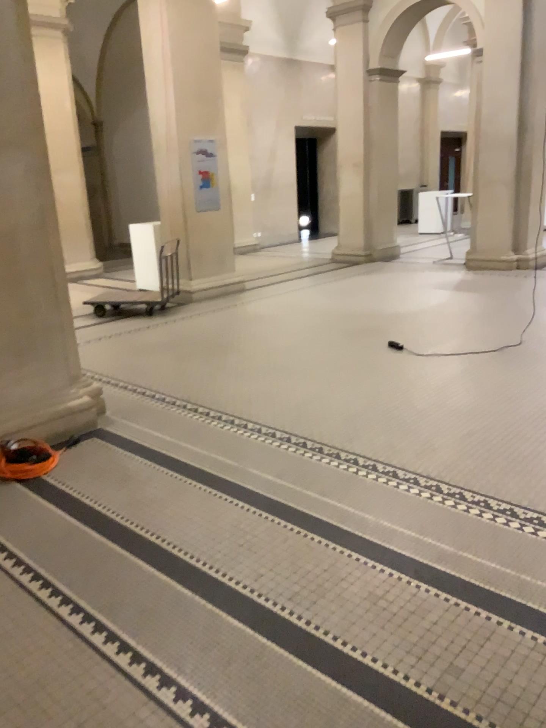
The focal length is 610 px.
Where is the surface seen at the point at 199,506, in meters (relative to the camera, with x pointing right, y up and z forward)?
(-0.36, -0.74, 3.02)

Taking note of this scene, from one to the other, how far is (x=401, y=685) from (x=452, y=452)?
1.74 meters

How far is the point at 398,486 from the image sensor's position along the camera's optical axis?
122 inches

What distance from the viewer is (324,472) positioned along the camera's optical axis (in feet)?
10.8

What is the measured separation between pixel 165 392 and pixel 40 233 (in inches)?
58.5

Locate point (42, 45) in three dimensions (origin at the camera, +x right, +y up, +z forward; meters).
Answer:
(-1.71, 2.32, 4.56)

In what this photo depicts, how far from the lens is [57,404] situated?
154 inches

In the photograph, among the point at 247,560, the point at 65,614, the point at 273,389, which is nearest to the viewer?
the point at 65,614

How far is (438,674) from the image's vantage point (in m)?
1.92

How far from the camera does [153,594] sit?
2.38m

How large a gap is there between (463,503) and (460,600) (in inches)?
28.2

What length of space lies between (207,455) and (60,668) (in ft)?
5.43

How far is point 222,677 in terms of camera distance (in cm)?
196

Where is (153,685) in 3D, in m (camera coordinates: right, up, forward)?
(-0.38, -1.05, 1.94)

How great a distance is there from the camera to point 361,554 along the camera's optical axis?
256 cm

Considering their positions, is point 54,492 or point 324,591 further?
point 54,492

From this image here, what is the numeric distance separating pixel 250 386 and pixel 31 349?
63.3 inches

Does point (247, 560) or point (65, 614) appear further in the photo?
point (247, 560)

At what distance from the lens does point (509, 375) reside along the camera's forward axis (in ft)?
15.2

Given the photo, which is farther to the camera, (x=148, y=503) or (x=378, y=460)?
(x=378, y=460)

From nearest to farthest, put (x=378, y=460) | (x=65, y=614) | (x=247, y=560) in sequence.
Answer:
(x=65, y=614) < (x=247, y=560) < (x=378, y=460)

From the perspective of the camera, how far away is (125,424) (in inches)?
162

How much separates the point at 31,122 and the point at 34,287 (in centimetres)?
97
